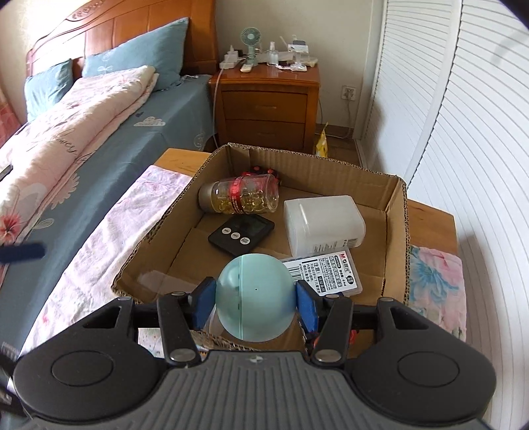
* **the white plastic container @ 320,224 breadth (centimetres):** 8.8
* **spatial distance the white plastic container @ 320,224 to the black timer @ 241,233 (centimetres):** 9.1
